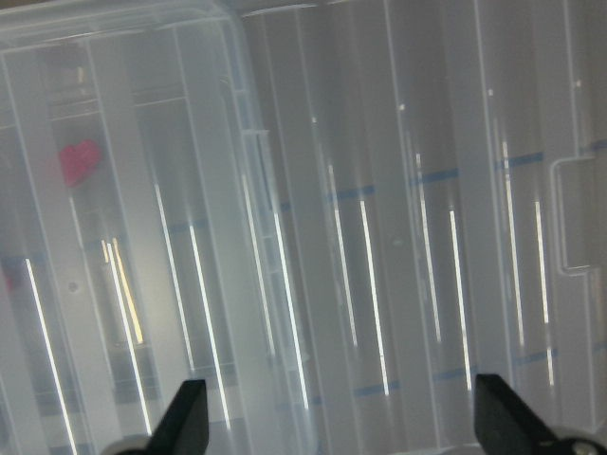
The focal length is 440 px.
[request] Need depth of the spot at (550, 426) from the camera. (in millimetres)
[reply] 356 millimetres
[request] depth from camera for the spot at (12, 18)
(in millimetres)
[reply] 295 millimetres
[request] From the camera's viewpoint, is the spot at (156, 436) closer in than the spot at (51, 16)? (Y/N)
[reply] Y
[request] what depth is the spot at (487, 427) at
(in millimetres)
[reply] 135 millimetres
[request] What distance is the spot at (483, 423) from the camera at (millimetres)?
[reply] 140 millimetres
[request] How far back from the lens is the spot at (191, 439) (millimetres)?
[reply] 126 millimetres
